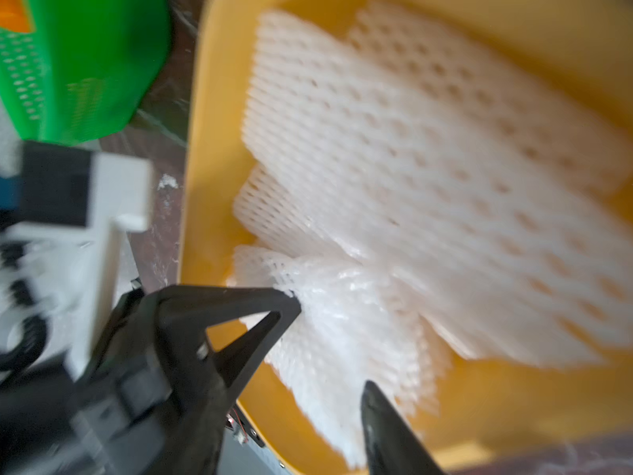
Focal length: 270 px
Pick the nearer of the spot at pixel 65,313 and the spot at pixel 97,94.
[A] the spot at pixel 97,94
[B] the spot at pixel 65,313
B
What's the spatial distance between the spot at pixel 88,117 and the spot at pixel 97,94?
4 centimeters
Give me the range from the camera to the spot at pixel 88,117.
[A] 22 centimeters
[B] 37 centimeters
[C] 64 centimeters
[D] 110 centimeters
A
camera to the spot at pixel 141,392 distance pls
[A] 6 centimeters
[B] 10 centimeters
B
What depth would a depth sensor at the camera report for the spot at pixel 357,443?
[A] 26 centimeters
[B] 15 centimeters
B
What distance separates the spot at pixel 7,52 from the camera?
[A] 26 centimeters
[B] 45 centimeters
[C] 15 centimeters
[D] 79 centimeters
A
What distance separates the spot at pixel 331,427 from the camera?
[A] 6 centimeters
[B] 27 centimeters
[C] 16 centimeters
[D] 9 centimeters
C
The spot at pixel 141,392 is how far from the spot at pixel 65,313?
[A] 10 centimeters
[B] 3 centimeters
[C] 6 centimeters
C
